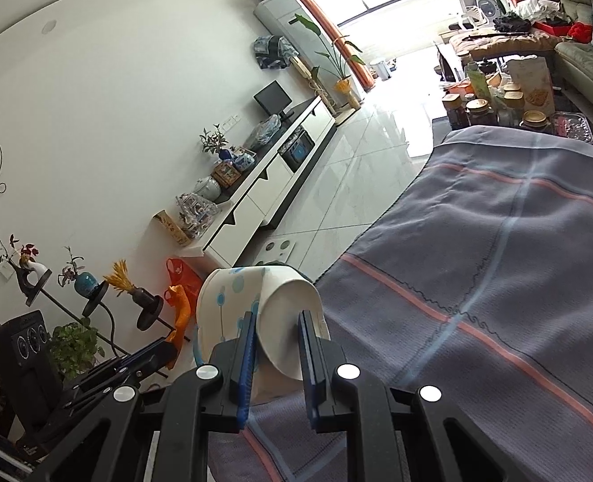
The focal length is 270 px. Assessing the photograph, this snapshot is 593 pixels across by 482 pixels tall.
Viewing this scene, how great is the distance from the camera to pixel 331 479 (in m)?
0.114

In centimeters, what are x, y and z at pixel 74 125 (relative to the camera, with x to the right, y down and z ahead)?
(-142.7, -78.3, 122.2)

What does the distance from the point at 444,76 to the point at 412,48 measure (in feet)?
10.247

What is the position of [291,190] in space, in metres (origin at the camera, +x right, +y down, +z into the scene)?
(-0.037, -0.384, 2.059)

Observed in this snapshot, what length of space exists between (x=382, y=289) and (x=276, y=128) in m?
2.264

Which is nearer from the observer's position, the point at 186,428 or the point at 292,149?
the point at 186,428

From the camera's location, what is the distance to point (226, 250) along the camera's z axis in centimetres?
162.6

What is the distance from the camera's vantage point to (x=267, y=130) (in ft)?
7.076

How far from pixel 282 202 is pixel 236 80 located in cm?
131.4

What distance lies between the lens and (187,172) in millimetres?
1812

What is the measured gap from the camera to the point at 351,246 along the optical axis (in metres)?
0.246

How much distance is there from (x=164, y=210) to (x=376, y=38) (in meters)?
3.978

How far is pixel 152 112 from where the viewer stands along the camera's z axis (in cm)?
162.6

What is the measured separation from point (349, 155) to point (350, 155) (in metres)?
0.024

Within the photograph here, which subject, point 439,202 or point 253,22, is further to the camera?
point 253,22

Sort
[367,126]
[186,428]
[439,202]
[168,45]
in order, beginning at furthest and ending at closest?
[367,126] → [168,45] → [439,202] → [186,428]

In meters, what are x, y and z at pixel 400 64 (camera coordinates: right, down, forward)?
(1.562, -2.573, 3.191)

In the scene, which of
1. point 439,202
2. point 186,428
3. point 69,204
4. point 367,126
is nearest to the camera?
point 186,428

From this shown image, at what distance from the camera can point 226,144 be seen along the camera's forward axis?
77.97 inches

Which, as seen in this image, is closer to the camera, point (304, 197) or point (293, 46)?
point (304, 197)

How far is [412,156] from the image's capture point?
5.226ft

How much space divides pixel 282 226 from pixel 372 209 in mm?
670

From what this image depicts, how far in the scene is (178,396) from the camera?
0.194 feet
